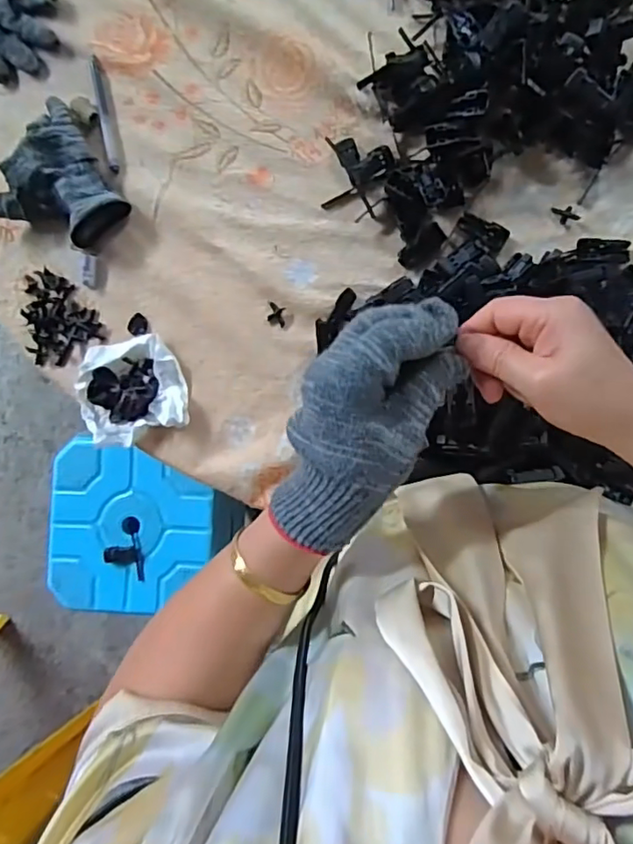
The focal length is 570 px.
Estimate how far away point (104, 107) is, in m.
0.57
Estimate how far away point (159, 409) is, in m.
0.54
